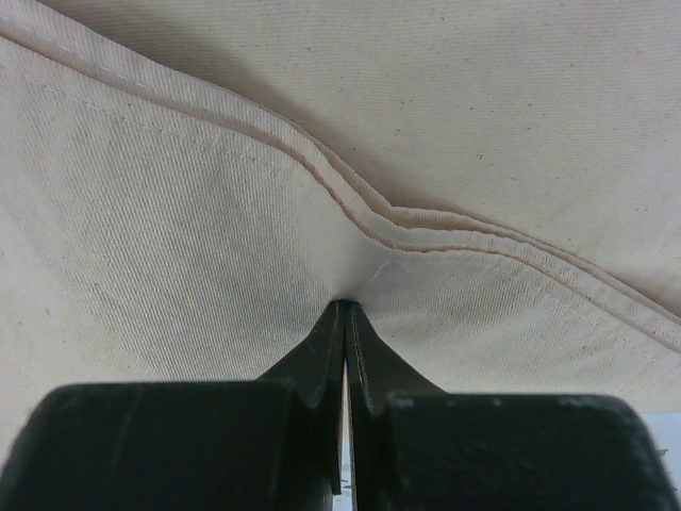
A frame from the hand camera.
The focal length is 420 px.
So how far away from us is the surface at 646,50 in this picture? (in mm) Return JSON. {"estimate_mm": 85}
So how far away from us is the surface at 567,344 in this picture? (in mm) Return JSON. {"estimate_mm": 146}
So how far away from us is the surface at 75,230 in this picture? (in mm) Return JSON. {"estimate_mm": 113}
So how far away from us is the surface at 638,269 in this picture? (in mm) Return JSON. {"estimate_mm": 130}
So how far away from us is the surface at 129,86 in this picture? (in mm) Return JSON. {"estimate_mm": 89}
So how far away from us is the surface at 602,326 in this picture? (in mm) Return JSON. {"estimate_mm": 140}
